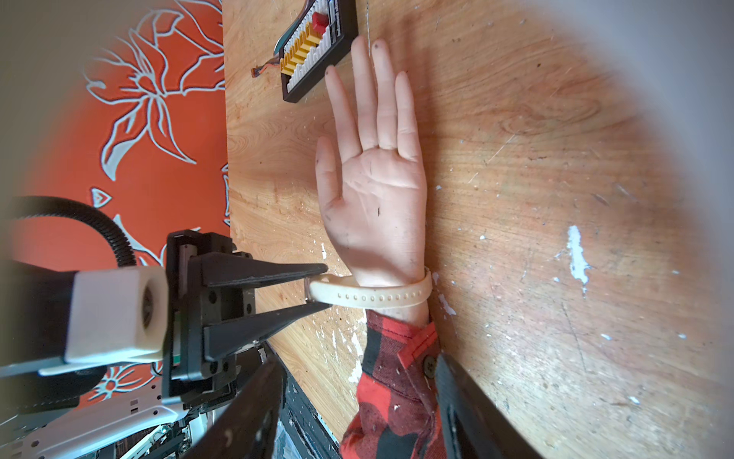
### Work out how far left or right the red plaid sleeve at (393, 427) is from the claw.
Looks like 0.025 m to the right.

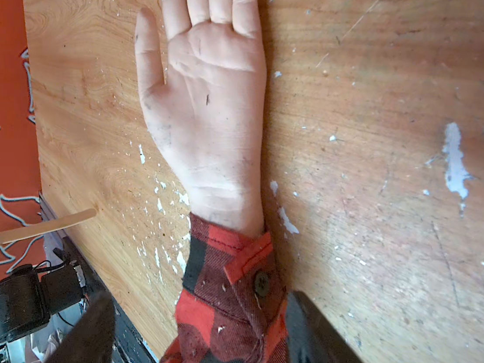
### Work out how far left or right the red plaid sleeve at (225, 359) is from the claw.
Looks like 0.014 m to the right.

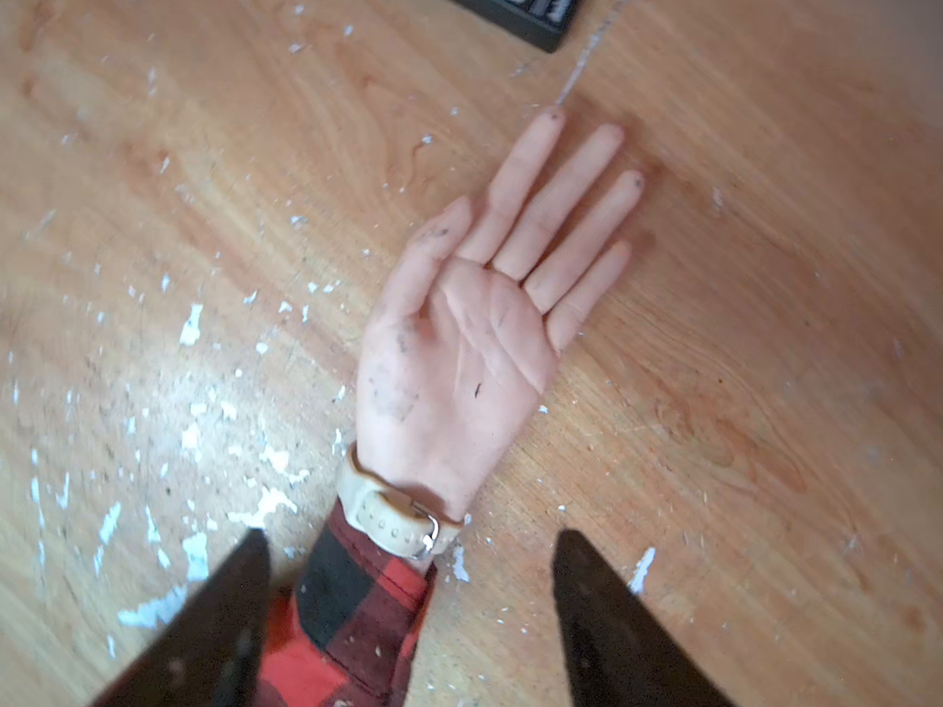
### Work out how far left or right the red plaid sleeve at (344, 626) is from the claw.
Looks like 0.028 m to the left.

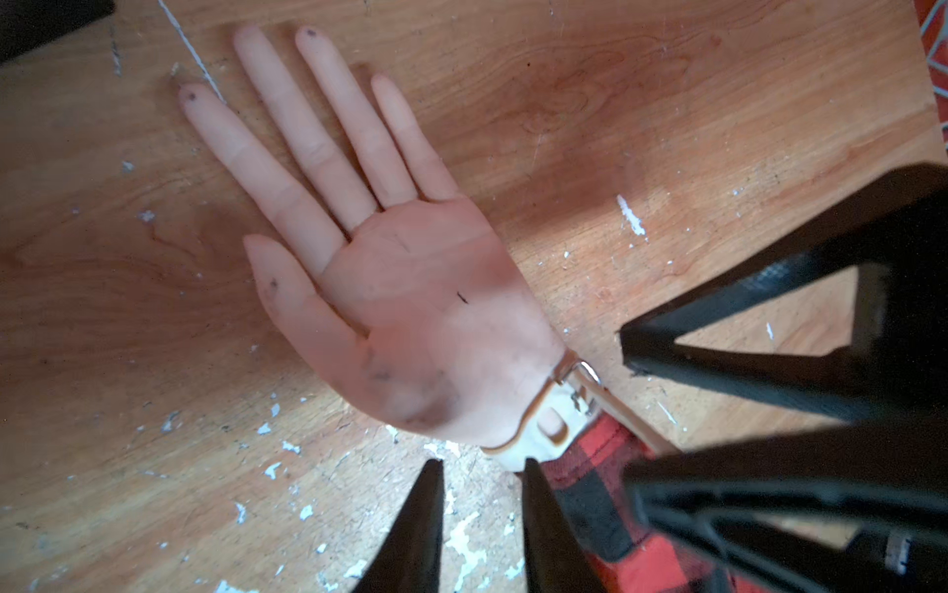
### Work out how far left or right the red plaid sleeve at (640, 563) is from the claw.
Looks like 0.060 m to the right.

